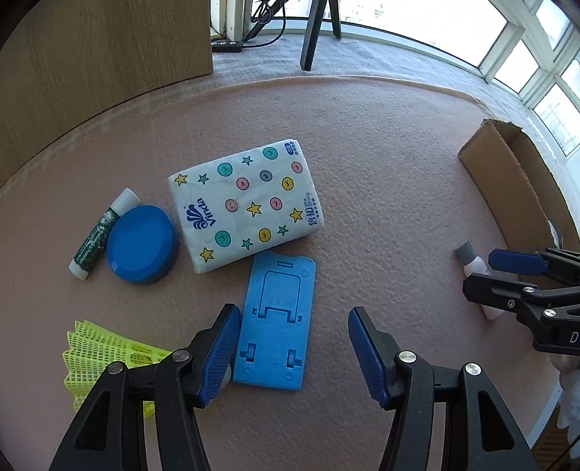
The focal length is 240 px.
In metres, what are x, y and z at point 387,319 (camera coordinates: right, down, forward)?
(0.062, 0.053, 0.134)

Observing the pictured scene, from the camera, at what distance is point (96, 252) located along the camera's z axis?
116mm

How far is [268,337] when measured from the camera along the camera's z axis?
11.6 centimetres

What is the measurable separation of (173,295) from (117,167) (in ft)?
0.411

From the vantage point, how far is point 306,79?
22.6 cm

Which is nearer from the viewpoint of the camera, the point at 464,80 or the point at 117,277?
the point at 117,277

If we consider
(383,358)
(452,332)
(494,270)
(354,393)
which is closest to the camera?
(383,358)

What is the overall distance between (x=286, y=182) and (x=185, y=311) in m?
0.092

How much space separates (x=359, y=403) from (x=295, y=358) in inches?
2.05

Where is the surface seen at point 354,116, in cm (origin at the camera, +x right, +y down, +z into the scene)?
(6.3, -11.9, 20.9)

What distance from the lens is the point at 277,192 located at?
119mm

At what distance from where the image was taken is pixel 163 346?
11.2 centimetres

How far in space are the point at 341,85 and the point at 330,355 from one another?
0.892 ft

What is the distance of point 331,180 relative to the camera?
0.560 feet

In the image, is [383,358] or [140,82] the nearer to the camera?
[383,358]

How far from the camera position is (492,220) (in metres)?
0.187

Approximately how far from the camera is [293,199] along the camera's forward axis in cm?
12.2
